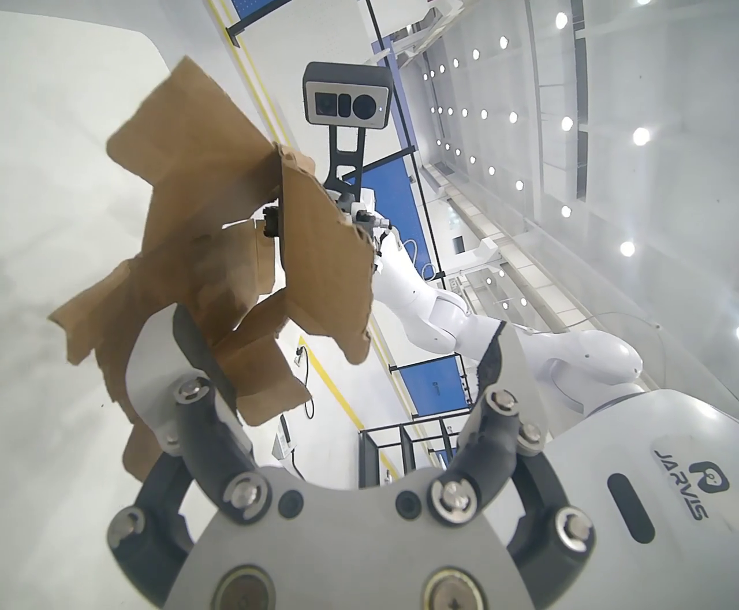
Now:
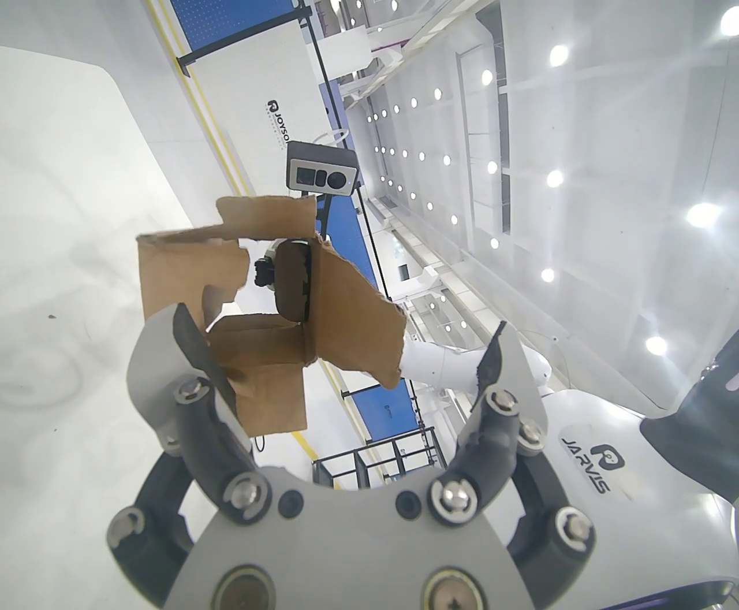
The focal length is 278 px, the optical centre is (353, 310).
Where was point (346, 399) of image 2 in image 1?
[394, 373]
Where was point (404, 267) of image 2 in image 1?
[459, 239]
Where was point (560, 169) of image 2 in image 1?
[648, 125]
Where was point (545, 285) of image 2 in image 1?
[623, 260]
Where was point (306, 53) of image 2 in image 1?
[357, 8]
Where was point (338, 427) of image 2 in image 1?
[385, 400]
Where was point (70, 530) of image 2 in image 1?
[117, 507]
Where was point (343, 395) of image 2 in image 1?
[390, 369]
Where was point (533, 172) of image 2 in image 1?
[615, 129]
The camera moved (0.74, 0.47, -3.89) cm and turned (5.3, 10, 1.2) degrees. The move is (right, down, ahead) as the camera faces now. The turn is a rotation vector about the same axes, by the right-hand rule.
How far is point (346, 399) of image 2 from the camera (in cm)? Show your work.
In image 1: (394, 373)
Lens distortion: small
Without the rotation = (394, 373) rotated by (-5.3, -10, -1.2) degrees = (347, 400)
Shift in x = 347 − 346 = 1 px, too small to triangulate
Depth ≈ 396.5 cm
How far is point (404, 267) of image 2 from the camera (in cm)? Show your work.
In image 1: (459, 239)
Lens distortion: small
Without the rotation = (459, 239) rotated by (-5.3, -10, -1.2) degrees = (404, 267)
Shift in x = 404 − 404 = 0 px, too small to triangulate
Depth ≈ 692.0 cm
